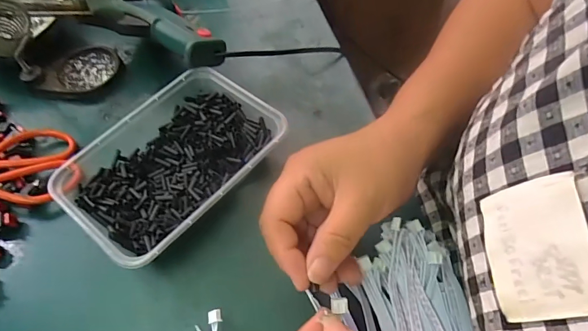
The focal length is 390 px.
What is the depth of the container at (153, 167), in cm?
31.5
